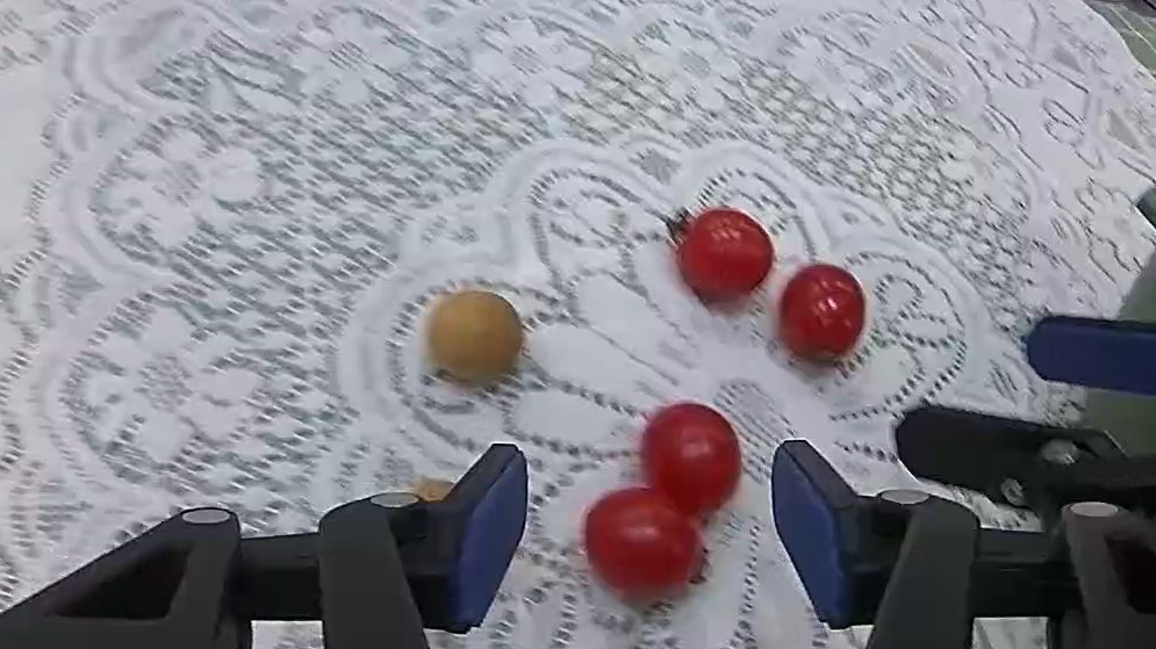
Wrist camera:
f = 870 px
- Looking at the small brown fruit located at column 473, row 332, how wide is it (mm)?
- I'd say 28 mm.
- How far away does the small brown fruit located at column 473, row 332 sit from the point where this was shot (mm)?
- Approximately 239 mm.
